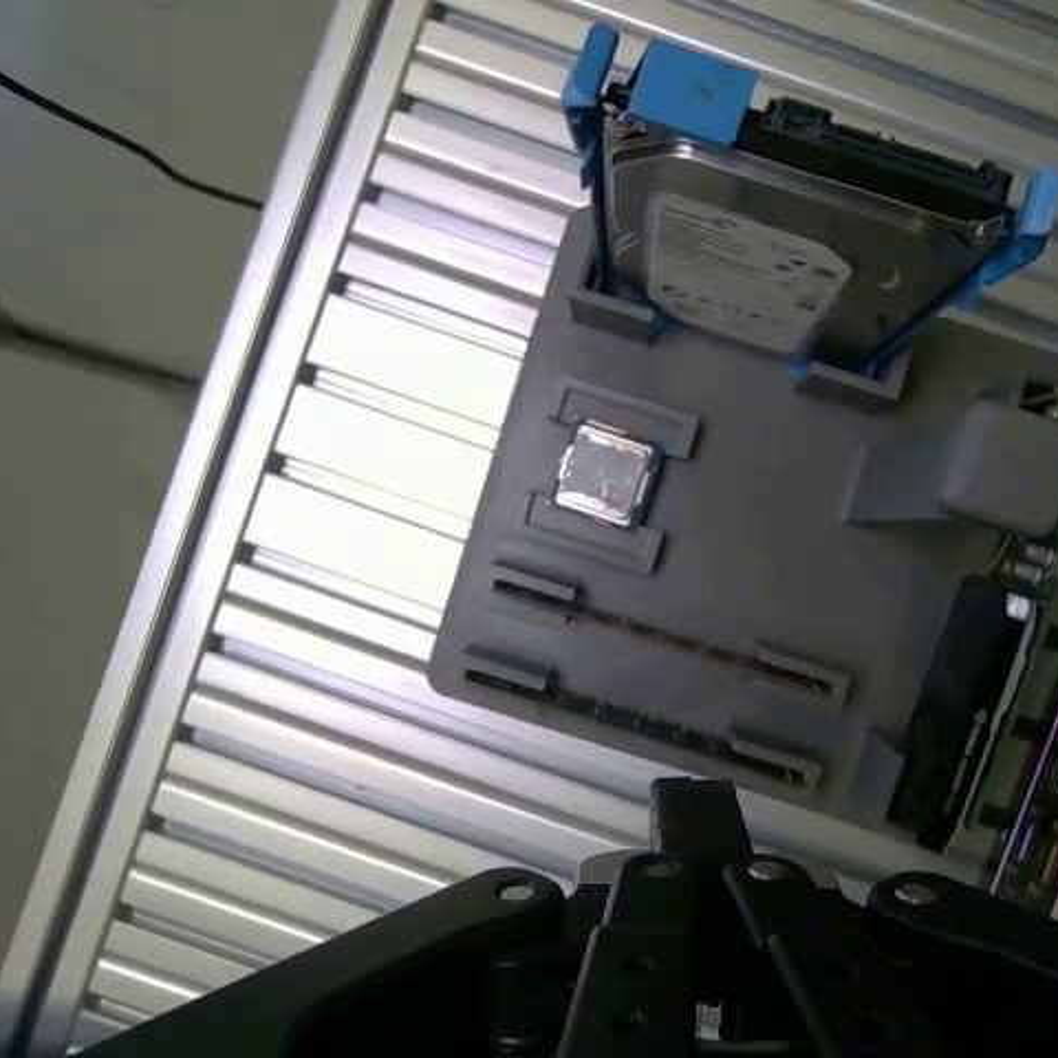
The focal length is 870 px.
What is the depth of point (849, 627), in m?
0.351
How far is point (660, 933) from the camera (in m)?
0.092
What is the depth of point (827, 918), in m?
0.097
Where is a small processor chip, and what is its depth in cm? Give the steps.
Pixel: (609, 468)
Opposite edges: (563, 460), (649, 489)
Size in pixels = √((649 − 563)² + (489 − 460)²) = 91 px
Real size ≈ 3.5 cm
Distance from the camera = focal length × real size / size in pixels = 870 × 3.5 / 91 = 33.5 cm
